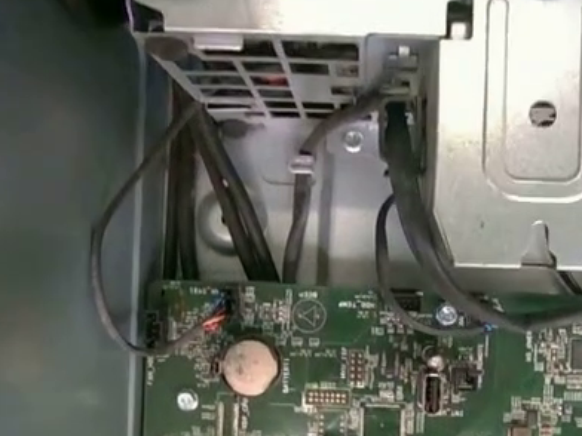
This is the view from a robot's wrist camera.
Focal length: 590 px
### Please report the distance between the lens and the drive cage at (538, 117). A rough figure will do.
5in

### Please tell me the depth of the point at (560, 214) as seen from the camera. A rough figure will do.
5in

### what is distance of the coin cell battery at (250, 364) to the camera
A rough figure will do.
8in

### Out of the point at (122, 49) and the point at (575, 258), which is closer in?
the point at (575, 258)

